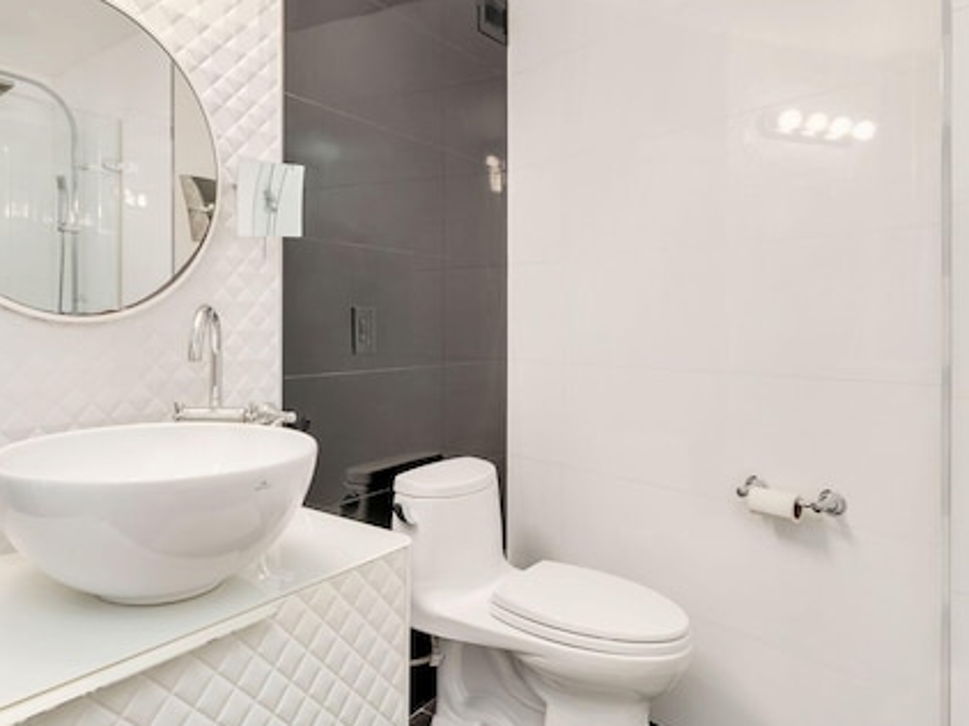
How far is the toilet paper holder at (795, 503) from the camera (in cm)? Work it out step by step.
Endpoints: (735, 491), (846, 510)
Actual size ≈ 25.1 cm
Size in the image = √((846 - 735)² + (510 - 491)²) = 113 px
Focal length ≈ 630 px
Depth = focal length × actual size / size in the image = 630 × 25.1 / 113 = 139.9 cm
